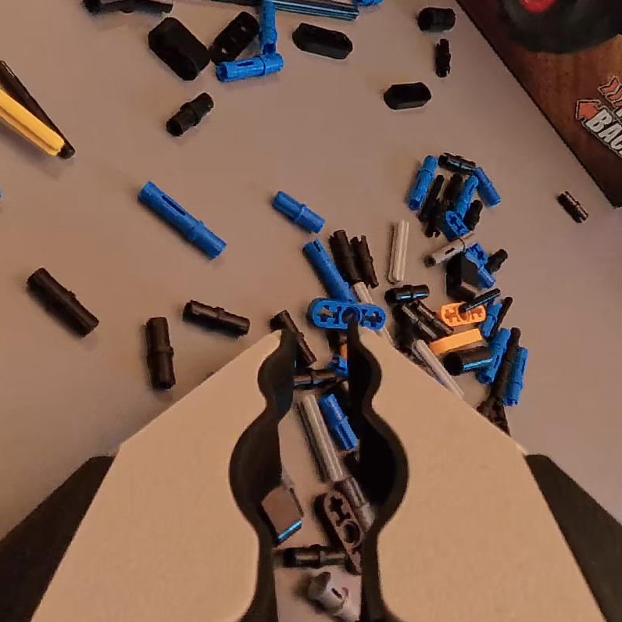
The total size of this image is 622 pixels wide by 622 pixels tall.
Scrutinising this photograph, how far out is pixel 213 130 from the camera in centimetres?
18.4

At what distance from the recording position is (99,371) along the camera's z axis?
0.14m

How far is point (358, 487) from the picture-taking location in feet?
0.52

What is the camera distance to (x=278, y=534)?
0.455ft

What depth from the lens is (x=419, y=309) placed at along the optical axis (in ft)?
0.65

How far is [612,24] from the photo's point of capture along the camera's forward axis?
0.28 metres

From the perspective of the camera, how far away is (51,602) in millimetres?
68
